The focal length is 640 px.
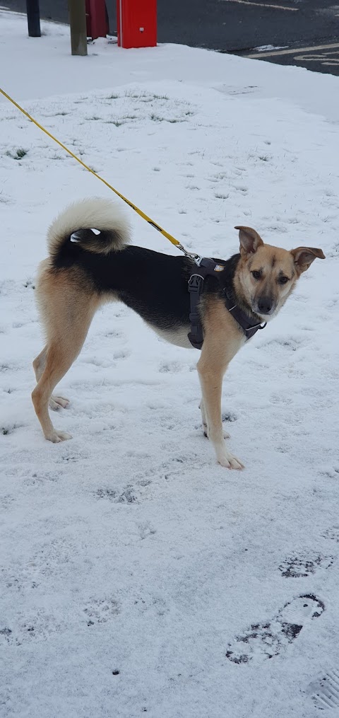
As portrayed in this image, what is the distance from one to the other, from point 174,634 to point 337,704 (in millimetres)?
635

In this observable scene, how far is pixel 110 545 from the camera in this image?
2916 mm

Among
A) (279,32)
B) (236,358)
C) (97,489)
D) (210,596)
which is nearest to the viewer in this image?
(210,596)

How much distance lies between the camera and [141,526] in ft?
9.97

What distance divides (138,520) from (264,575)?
2.16ft

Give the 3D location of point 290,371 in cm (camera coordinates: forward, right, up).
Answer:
(439, 83, -8)

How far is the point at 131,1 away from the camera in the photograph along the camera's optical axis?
36.0 ft

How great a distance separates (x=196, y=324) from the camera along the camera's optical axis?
11.5 feet

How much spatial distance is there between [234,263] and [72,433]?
136cm

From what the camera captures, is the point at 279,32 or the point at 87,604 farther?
the point at 279,32

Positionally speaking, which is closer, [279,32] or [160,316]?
[160,316]

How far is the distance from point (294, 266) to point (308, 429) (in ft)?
3.28

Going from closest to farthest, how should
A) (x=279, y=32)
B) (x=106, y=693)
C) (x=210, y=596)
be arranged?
1. (x=106, y=693)
2. (x=210, y=596)
3. (x=279, y=32)

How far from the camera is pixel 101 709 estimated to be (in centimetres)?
218

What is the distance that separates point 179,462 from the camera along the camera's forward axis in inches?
139

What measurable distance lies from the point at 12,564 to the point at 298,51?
12359 millimetres

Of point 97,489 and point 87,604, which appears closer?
point 87,604

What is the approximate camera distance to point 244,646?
2420mm

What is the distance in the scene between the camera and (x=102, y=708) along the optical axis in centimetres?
219

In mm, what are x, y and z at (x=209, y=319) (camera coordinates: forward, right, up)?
(3484, 218, 216)

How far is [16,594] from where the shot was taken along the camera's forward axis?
2.63m

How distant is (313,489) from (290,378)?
45.0 inches

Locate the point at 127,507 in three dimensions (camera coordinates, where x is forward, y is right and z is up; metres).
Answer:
(3.16, -0.21, -0.73)
